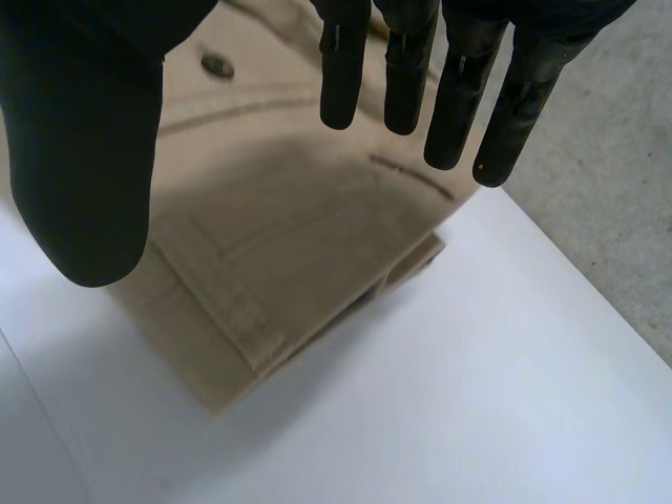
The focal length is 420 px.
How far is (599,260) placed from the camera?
50.5cm

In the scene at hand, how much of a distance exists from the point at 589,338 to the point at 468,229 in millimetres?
181

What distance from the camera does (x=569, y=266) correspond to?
51.6 centimetres

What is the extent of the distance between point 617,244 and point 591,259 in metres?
0.03

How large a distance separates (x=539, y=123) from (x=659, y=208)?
0.16 metres

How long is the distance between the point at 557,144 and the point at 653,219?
0.14 m

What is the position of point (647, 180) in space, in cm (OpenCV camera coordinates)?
(35.4, -7.7, 46.0)

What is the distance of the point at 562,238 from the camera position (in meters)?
0.52

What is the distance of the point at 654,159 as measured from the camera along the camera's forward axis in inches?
17.80

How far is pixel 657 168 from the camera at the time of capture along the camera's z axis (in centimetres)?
45.3

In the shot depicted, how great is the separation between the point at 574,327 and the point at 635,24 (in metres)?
0.33

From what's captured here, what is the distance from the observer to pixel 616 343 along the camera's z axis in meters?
0.47

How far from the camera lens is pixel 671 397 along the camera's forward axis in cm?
45.7

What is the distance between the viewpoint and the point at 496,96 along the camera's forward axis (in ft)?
1.73

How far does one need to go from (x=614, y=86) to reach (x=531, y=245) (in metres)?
0.20

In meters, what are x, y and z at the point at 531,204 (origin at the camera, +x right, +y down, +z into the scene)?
(0.258, -0.058, 0.534)

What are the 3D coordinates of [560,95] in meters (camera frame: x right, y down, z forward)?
(0.272, -0.183, 0.489)

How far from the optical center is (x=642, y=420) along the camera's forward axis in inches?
16.53
